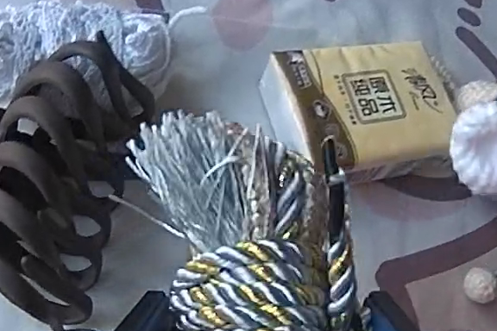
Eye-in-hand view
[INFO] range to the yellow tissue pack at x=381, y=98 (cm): 25.7
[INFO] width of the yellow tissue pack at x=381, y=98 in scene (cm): 7.8
